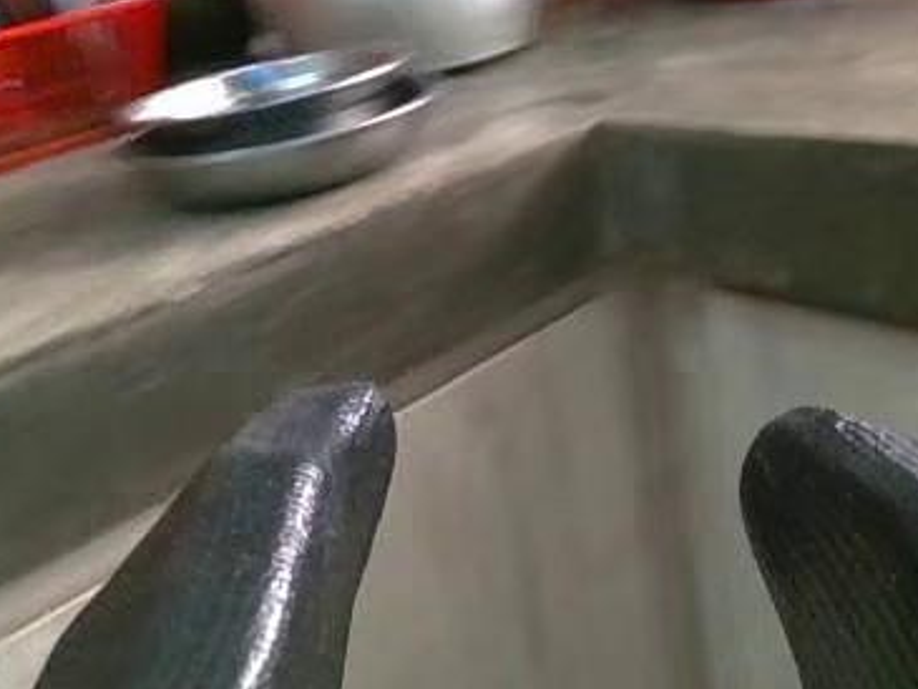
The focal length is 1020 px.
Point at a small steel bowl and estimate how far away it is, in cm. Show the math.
Location: (255, 174)
Opposite edges: (149, 185), (422, 118)
Apparent size = sqrt((422 - 149)^2 + (185 - 118)^2) = 281 px
Actual size: about 12.8 cm
Distance from the camera = focal length * actual size / apparent size = 1020 * 12.8 / 281 = 46.5 cm
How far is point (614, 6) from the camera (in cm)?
84.0
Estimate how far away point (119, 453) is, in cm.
37.3
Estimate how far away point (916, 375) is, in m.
0.447
